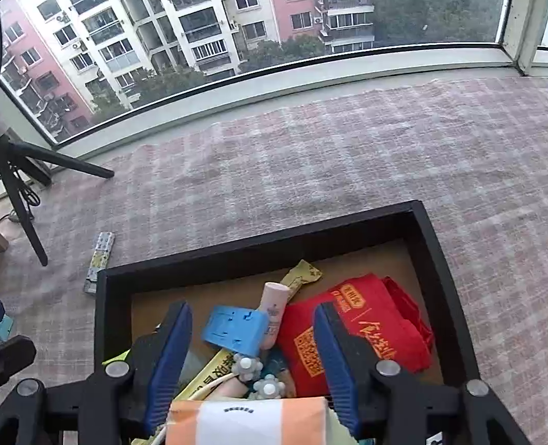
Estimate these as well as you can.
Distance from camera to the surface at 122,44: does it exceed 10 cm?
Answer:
Yes
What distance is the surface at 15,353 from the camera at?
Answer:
Roughly 11.2 cm.
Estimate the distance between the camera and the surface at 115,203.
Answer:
About 38.6 cm from the camera.
